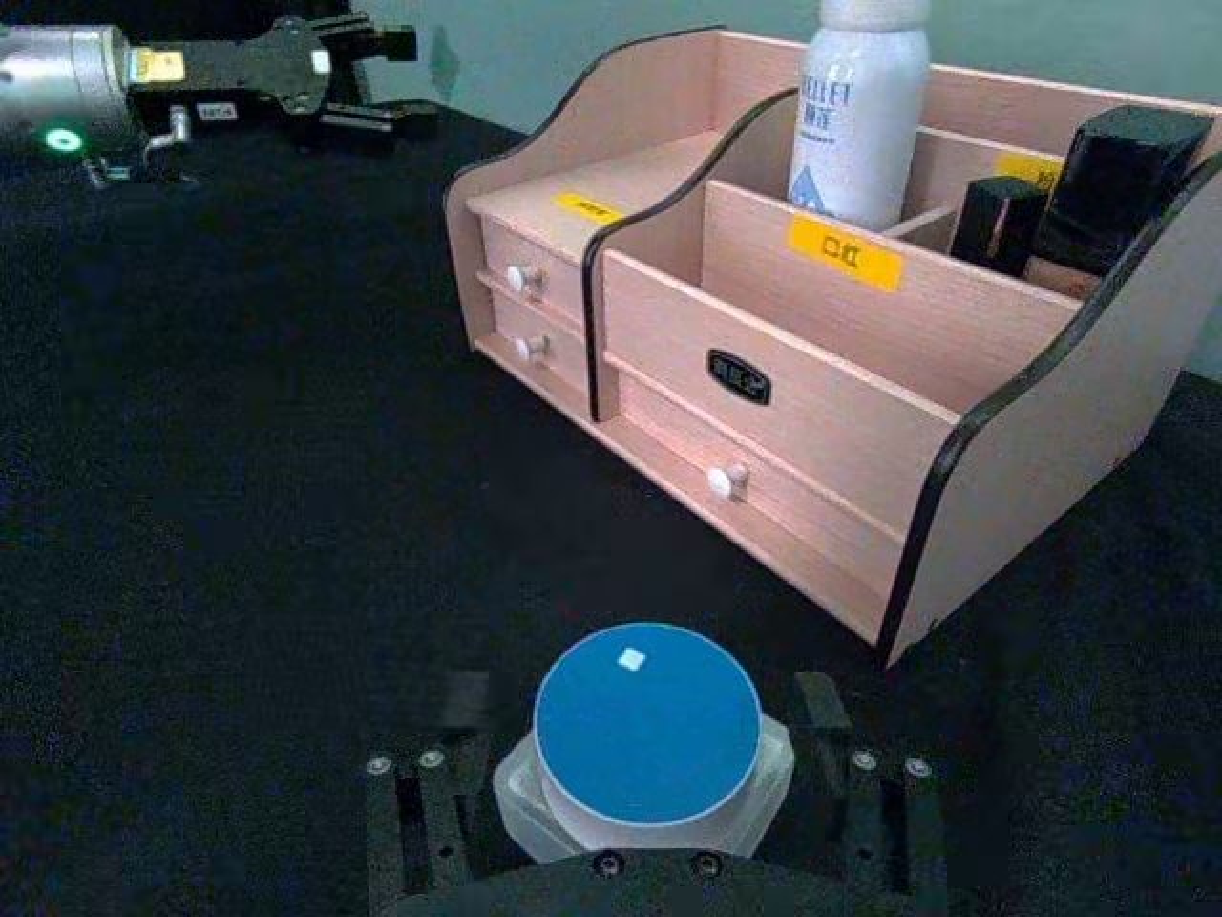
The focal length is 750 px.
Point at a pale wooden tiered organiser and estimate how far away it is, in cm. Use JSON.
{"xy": [587, 258], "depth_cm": 30.3}
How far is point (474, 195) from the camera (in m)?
0.375
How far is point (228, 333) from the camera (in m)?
0.451
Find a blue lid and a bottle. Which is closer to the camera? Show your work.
Blue lid: at (646, 711), depth ≈ 17.6 cm
Bottle: at (867, 58), depth ≈ 25.1 cm
Compare the depths: 17.6 < 25.1
Closer: blue lid
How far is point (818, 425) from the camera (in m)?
0.244
